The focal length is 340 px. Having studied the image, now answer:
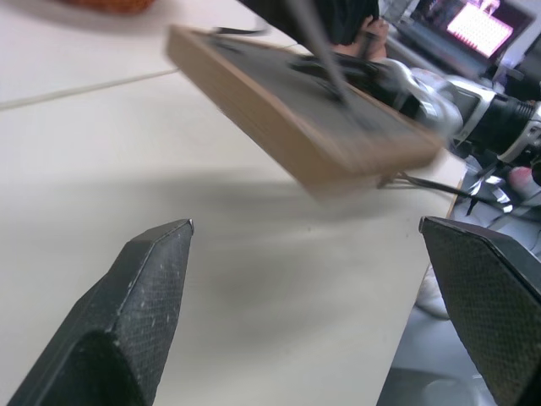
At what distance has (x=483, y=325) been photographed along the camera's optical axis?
7.2 centimetres

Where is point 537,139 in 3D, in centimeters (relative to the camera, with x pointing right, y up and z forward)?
(27.7, 6.7, 33.9)

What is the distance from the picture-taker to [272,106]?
12.8 cm

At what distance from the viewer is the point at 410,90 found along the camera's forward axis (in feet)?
0.891

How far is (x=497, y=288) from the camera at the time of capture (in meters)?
0.068

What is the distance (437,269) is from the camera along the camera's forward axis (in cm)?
9.4

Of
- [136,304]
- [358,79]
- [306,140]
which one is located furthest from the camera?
[358,79]

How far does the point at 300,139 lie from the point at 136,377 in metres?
0.091

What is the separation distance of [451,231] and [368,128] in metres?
0.091

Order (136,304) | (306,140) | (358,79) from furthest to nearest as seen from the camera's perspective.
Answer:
(358,79) > (306,140) > (136,304)

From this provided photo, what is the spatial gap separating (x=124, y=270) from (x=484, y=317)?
77mm

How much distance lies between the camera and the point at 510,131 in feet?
1.128

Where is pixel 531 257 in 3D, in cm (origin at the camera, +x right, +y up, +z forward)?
(5.4, -1.1, 6.7)

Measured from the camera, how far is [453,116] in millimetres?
283

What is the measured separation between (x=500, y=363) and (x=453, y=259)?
0.026 m

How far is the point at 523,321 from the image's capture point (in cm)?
6.1

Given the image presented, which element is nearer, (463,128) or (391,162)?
(391,162)

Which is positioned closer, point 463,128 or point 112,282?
point 112,282

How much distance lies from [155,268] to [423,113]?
260 millimetres

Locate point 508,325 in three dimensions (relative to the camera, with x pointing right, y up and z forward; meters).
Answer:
(0.047, -0.024, 0.065)

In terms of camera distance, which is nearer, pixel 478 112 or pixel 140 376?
pixel 140 376

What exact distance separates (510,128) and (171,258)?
15.42 inches

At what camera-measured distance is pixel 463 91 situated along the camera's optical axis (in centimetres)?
33.4
